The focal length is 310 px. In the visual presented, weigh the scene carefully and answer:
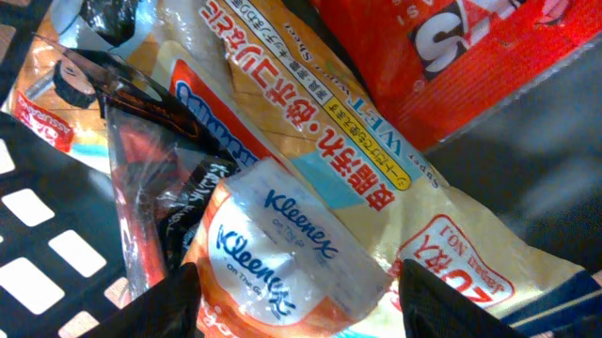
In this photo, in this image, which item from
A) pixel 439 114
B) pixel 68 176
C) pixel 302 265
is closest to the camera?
pixel 302 265

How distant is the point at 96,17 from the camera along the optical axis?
102mm

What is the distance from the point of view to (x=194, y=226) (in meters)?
0.116

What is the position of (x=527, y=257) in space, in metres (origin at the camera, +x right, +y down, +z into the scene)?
(0.079, 0.031, 0.105)

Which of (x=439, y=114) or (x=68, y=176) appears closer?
(x=439, y=114)

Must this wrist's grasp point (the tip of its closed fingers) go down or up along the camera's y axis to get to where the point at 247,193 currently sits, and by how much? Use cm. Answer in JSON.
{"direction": "up", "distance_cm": 2.7}

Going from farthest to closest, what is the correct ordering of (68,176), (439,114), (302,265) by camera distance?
(68,176) > (439,114) > (302,265)

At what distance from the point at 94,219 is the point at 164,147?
0.291 feet

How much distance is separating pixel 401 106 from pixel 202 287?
0.282ft

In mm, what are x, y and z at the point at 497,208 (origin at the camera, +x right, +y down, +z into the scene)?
(84, 17, 130)

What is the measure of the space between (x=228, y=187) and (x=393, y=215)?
0.050 meters

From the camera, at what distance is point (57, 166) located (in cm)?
16.1

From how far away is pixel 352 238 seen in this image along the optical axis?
0.291 feet

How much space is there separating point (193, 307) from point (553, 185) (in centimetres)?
14.3

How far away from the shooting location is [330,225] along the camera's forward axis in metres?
0.088

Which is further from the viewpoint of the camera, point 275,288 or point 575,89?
point 575,89

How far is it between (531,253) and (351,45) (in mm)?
97

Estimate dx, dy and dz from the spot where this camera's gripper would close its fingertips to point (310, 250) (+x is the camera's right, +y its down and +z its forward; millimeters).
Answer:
(4, -12, -12)

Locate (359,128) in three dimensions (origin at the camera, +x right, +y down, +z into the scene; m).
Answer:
(0.018, -0.013, 0.093)

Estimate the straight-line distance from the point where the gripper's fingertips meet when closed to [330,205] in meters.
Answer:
0.025

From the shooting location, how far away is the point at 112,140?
11.6 cm

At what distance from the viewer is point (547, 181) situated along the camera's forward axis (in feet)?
0.405

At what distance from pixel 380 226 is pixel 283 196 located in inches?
1.24

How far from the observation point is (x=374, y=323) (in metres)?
0.113

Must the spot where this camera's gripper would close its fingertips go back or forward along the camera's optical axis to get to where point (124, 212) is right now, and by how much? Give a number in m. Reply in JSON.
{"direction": "forward", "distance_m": 0.019}

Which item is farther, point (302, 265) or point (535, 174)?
point (535, 174)

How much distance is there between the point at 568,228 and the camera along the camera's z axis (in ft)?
0.414
